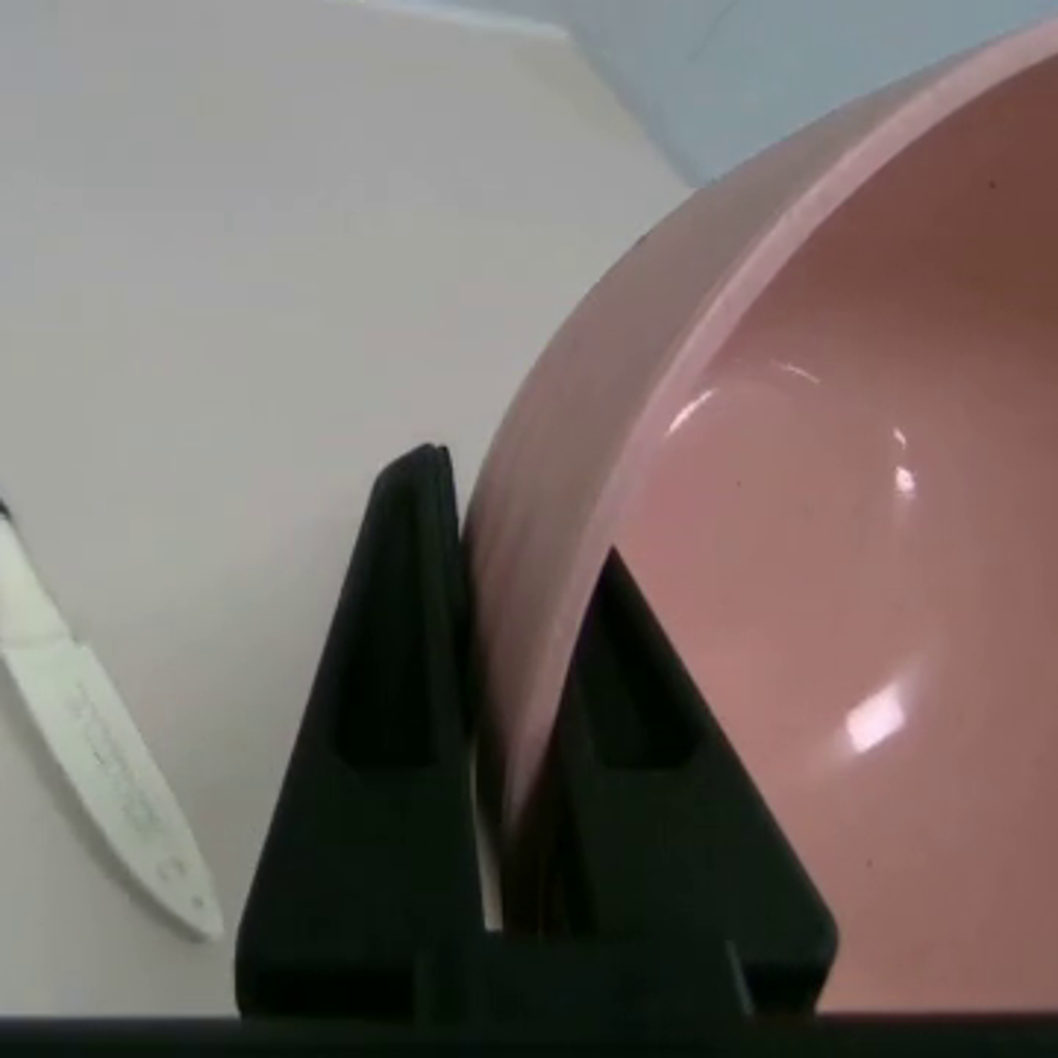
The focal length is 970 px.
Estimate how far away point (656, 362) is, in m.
0.078
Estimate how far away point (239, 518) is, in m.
0.386
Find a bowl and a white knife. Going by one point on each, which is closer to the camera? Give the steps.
Bowl: at (930, 407), depth ~ 15.5 cm
White knife: at (69, 692), depth ~ 30.3 cm
Comparison: 15.5 < 30.3
Closer to the camera: bowl
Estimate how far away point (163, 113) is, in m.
0.541
